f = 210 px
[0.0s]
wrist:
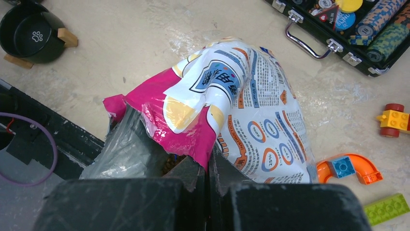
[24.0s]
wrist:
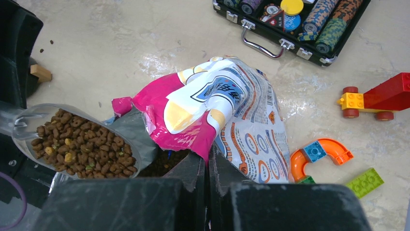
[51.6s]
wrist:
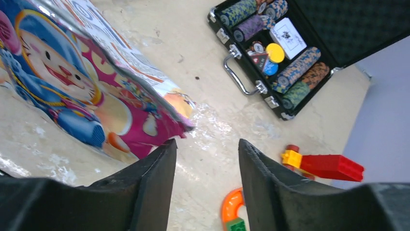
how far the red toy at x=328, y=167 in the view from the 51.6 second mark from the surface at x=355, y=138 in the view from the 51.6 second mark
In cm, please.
~25.5 centimeters
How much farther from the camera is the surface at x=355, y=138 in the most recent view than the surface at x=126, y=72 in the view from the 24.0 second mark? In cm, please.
8.1 centimeters
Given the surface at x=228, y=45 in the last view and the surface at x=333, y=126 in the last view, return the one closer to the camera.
The surface at x=228, y=45 in the last view
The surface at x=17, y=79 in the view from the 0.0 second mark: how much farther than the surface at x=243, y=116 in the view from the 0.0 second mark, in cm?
~33.4 centimeters
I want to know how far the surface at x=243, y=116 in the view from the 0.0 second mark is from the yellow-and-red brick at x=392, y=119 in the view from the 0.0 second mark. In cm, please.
~37.4 centimeters
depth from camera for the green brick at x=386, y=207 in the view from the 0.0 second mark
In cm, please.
~36.8 centimeters
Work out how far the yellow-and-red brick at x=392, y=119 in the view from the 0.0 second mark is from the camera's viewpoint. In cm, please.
~37.7 centimeters
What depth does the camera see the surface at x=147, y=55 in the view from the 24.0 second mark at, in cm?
~50.6 centimeters
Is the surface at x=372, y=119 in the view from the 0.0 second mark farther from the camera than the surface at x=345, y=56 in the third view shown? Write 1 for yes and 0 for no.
0
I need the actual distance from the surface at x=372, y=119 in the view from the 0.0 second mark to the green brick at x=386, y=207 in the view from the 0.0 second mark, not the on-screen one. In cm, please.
~16.2 centimeters
